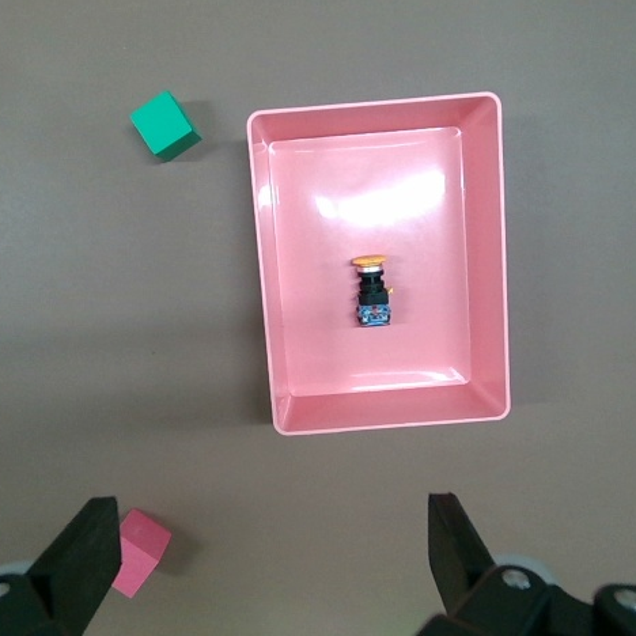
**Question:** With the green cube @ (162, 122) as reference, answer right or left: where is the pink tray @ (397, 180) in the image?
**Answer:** Right

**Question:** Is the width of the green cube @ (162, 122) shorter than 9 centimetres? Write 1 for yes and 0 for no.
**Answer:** 1

